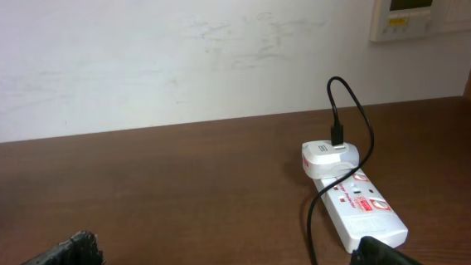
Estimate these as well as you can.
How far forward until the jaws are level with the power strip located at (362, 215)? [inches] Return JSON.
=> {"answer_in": 6.5}
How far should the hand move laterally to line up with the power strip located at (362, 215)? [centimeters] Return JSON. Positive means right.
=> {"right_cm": 14.4}
